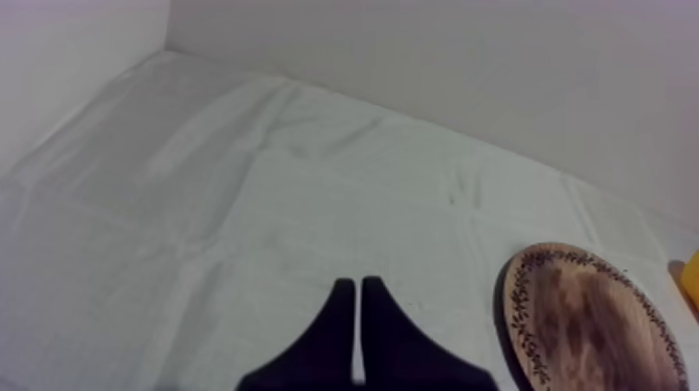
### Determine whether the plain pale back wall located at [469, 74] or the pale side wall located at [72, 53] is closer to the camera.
the pale side wall

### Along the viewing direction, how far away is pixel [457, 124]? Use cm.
64.1 centimeters

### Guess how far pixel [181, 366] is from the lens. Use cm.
25.5 centimeters

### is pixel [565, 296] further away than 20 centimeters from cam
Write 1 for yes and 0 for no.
1

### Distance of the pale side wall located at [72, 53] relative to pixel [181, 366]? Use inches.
16.7 inches

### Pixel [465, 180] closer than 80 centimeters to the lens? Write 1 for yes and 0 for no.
1

